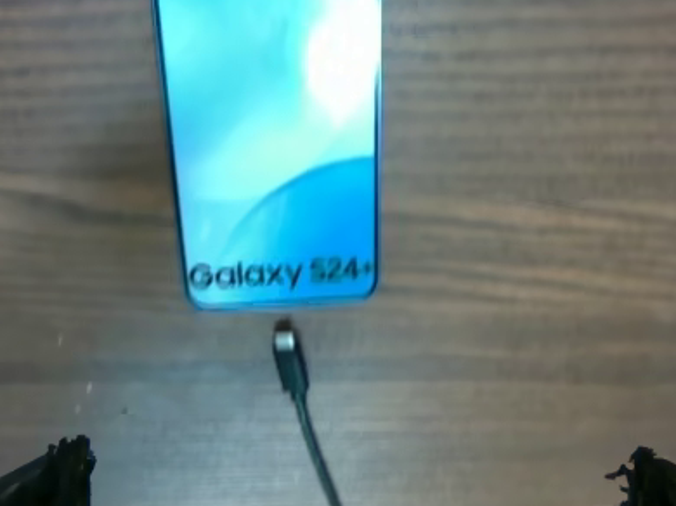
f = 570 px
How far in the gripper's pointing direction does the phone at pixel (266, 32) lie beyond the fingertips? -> 13.6 centimeters or so.
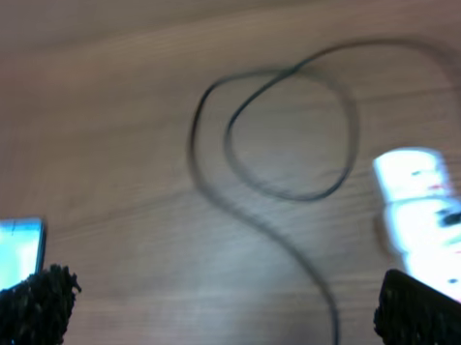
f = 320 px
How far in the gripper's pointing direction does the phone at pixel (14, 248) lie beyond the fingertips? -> 22.0 centimeters or so.
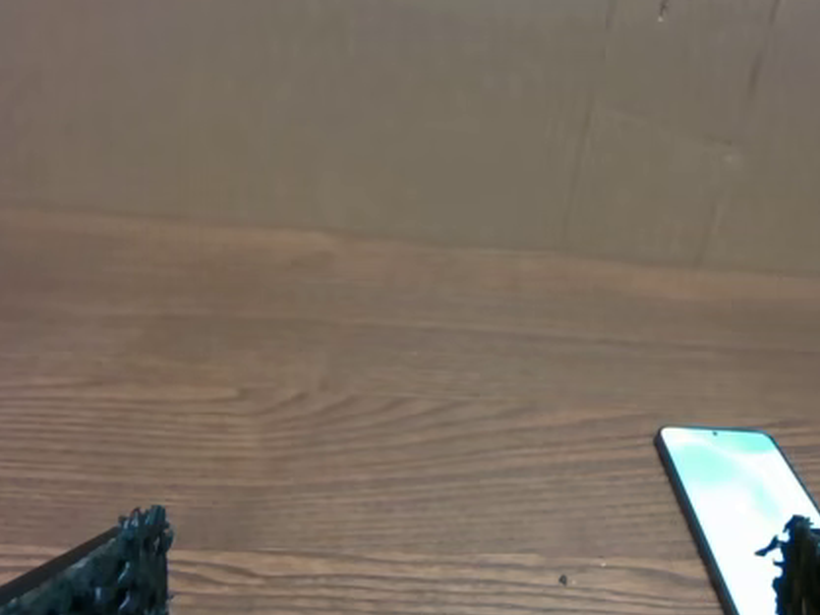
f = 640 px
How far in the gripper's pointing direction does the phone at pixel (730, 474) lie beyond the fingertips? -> 22.1 centimeters or so.
